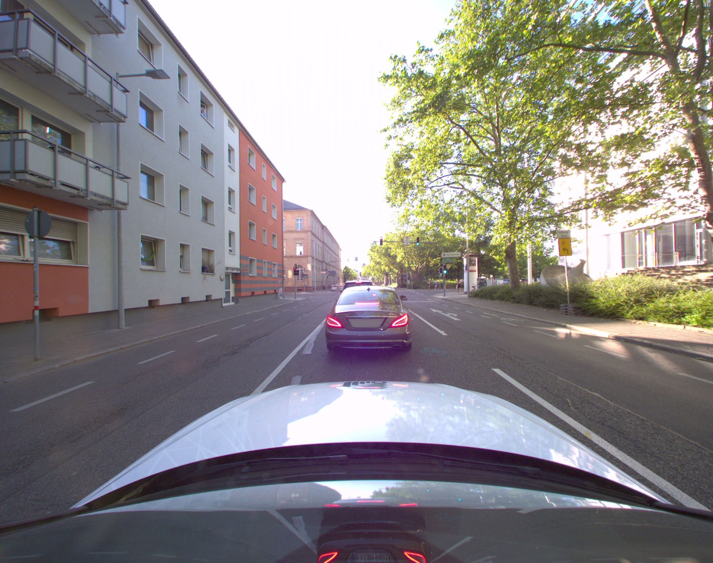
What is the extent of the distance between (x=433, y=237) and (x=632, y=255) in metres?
25.7

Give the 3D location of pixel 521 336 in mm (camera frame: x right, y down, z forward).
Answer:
(4400, 1535, 7323)

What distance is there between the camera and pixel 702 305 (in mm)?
6974

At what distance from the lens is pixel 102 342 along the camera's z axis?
7240 mm

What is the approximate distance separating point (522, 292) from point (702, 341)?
28.8 feet

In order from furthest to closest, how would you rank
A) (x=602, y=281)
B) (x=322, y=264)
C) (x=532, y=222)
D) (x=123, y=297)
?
(x=322, y=264), (x=532, y=222), (x=602, y=281), (x=123, y=297)

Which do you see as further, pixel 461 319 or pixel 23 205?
pixel 461 319

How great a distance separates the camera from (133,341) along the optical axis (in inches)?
293

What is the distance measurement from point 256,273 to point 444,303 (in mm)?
14513

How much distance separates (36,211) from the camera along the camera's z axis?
696 cm

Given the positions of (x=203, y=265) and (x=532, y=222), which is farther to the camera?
(x=532, y=222)

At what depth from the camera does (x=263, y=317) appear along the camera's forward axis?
12.6 meters

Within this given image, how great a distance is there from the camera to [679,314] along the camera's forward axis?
7.53m

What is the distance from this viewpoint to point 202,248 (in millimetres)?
14401

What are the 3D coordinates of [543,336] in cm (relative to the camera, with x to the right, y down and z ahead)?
(493, 153, 725)

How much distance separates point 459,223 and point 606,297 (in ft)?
128

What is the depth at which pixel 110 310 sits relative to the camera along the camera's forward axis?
892 cm

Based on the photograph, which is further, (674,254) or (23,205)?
(674,254)

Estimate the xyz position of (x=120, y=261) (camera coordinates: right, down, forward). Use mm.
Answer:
(-8239, -613, 9107)

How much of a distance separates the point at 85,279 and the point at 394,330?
959 centimetres

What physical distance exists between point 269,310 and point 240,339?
883 cm

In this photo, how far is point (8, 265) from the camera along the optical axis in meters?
6.38

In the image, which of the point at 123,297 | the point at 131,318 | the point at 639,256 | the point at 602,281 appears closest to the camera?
the point at 123,297
